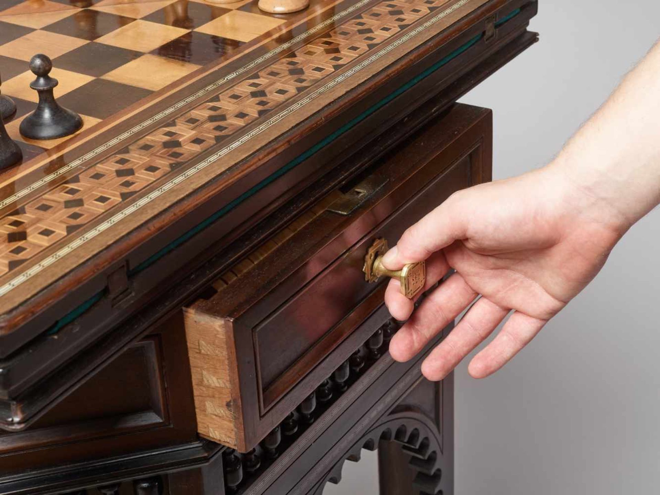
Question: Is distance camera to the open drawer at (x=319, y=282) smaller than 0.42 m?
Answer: No.

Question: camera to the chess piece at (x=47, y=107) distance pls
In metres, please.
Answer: 0.980 m, roughly.

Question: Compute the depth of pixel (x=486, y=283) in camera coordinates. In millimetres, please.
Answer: About 1095 mm from the camera.

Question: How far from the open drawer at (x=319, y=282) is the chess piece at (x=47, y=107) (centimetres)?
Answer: Around 18.6 cm.

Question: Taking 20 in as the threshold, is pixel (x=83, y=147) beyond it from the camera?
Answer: Yes.

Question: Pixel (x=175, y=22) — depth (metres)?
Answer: Looks like 1.133 m.

